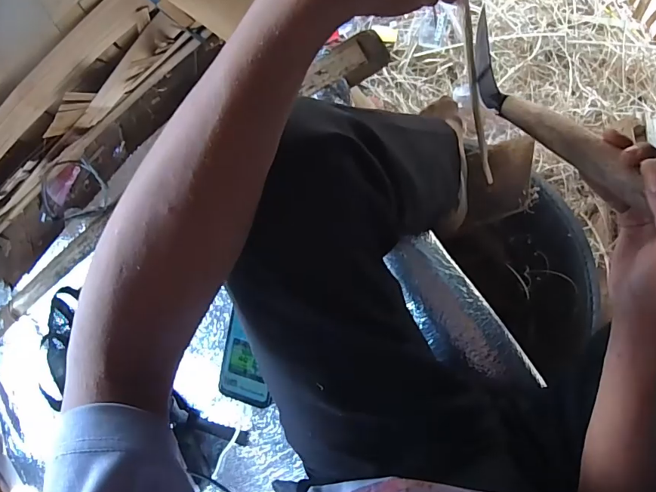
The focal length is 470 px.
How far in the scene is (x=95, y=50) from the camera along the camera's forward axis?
49.0 centimetres

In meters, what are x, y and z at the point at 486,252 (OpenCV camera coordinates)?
(0.275, 0.012, 0.775)

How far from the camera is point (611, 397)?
1.008 ft

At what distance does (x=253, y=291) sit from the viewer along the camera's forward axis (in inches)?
10.85

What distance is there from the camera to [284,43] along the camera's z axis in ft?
0.612

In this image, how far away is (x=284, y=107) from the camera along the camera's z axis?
21.6 centimetres

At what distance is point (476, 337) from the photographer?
53.5 cm

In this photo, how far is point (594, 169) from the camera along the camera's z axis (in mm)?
288

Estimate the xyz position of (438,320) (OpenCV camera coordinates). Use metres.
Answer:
(0.132, 0.090, 0.545)

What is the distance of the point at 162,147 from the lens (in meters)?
0.205

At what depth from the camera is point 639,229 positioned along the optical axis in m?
0.299
